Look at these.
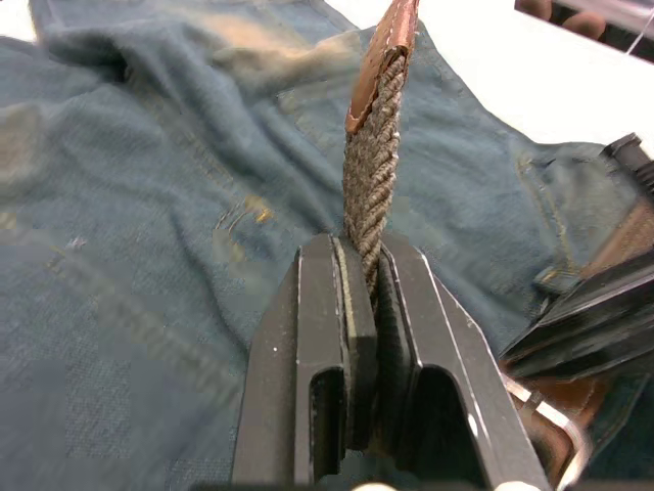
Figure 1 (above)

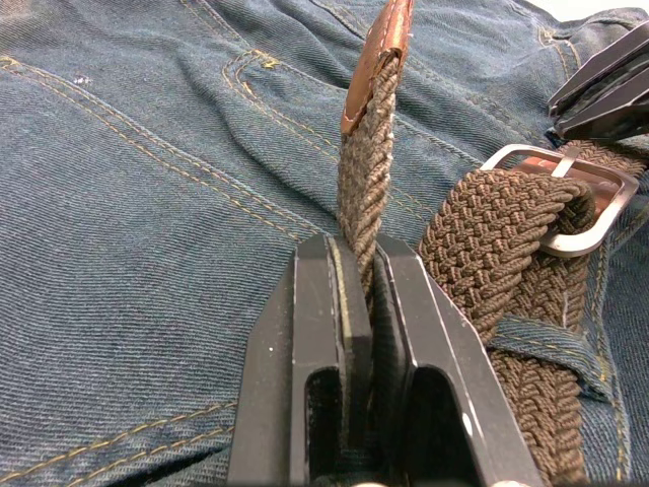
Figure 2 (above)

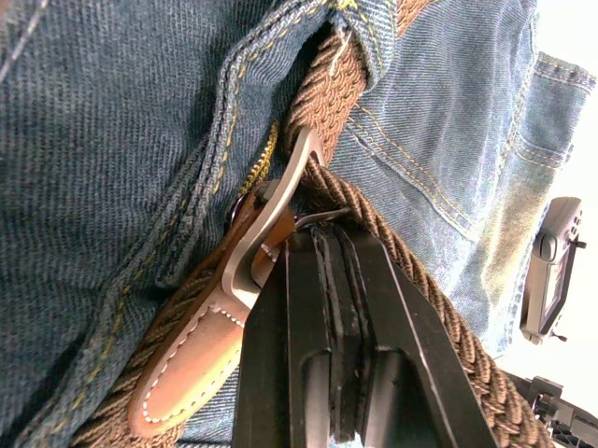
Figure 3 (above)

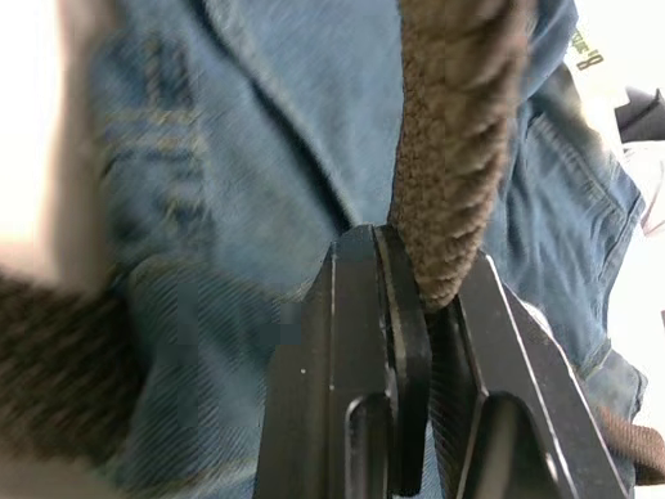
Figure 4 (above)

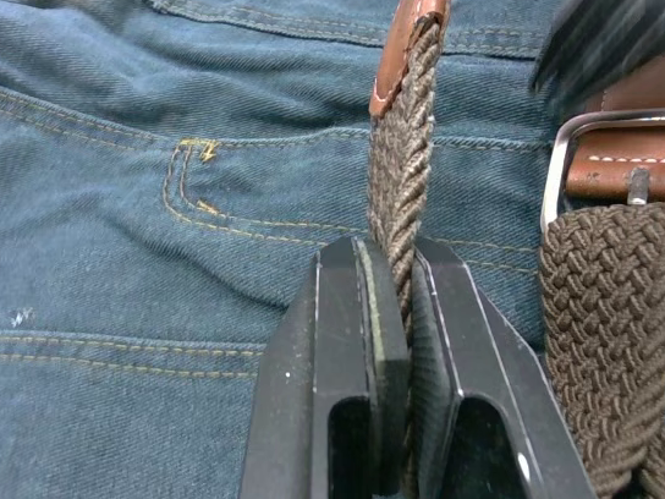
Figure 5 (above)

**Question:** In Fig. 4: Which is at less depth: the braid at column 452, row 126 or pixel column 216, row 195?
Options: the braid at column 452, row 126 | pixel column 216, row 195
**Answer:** the braid at column 452, row 126

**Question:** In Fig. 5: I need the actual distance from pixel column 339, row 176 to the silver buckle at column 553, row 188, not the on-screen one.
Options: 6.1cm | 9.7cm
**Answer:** 6.1cm

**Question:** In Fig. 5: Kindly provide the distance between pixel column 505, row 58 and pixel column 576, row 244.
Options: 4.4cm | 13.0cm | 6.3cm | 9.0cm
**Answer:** 9.0cm

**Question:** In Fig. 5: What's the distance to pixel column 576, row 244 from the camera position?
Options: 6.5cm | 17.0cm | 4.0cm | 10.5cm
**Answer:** 10.5cm

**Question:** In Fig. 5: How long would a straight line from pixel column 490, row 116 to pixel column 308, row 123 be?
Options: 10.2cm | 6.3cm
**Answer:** 6.3cm

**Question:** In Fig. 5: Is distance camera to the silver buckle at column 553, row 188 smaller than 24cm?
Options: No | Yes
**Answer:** Yes

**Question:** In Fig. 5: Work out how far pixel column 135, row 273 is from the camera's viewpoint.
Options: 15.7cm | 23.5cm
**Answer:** 15.7cm

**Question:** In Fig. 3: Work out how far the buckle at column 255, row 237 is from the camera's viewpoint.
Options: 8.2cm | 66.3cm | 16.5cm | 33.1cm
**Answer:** 8.2cm

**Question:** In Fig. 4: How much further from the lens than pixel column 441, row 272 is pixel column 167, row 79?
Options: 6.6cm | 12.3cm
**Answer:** 6.6cm

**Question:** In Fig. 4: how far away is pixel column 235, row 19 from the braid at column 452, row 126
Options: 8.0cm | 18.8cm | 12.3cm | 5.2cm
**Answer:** 12.3cm

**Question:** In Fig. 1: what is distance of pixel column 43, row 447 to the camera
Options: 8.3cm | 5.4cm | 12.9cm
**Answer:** 12.9cm

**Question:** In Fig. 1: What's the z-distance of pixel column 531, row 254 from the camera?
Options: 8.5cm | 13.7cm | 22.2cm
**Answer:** 22.2cm

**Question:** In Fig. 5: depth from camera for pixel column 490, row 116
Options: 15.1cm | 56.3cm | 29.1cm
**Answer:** 15.1cm

